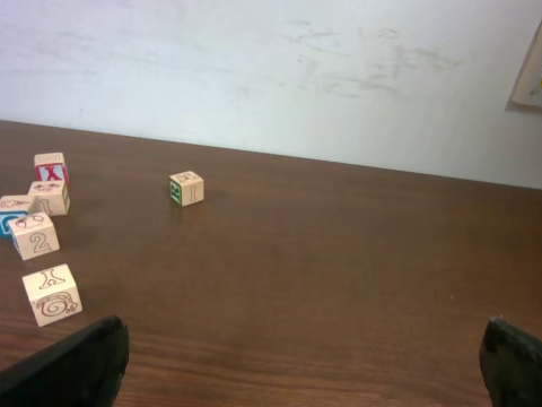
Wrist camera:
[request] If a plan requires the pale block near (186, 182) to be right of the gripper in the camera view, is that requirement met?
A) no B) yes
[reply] A)
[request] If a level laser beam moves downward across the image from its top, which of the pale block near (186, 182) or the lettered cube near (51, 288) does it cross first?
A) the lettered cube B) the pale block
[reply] B)
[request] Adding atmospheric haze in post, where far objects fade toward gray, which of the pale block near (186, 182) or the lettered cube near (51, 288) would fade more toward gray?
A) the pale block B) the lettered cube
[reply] A)
